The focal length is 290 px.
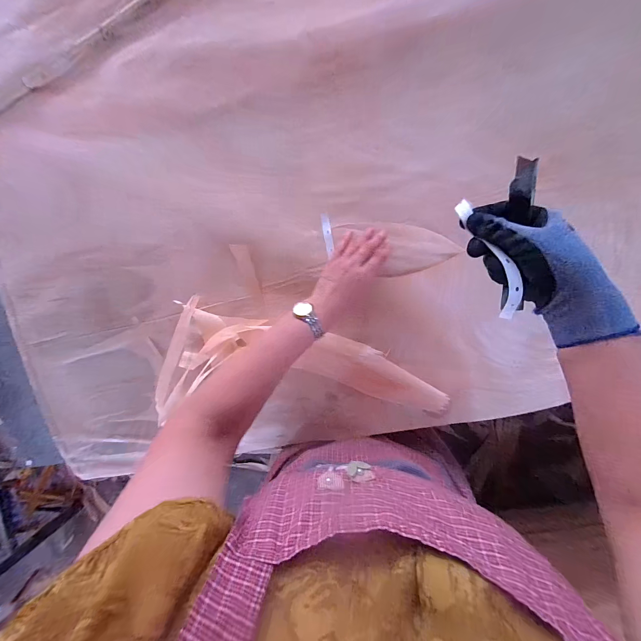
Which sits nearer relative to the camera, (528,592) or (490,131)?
(528,592)

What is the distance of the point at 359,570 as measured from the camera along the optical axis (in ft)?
0.637

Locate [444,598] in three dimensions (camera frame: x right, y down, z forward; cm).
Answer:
(7.3, 16.4, 17.4)

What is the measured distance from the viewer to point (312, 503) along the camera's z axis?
0.227m

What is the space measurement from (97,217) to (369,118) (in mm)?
557

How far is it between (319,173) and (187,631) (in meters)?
0.563

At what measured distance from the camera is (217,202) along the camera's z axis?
540mm

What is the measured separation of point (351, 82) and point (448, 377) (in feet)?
1.770

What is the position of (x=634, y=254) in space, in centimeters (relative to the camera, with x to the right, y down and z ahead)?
(49.9, -10.5, 46.8)

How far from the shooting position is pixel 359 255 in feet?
1.449

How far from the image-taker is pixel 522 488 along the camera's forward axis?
116.6cm

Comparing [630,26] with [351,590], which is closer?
[351,590]

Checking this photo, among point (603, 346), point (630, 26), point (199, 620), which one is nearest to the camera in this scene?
point (199, 620)

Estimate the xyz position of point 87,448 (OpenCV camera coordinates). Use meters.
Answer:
(-0.501, 0.275, 0.632)

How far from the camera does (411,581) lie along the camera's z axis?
18.2 cm

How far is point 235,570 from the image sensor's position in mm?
178

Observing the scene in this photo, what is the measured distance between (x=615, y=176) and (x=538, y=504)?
1201 mm

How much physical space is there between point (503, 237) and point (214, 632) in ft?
1.248

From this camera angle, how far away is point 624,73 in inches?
17.38

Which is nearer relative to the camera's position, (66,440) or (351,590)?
(351,590)

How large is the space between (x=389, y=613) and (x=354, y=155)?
1.865 ft

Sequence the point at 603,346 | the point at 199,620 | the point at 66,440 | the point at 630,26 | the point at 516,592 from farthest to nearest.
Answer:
the point at 66,440 → the point at 630,26 → the point at 603,346 → the point at 516,592 → the point at 199,620

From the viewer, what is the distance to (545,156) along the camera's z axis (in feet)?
1.507
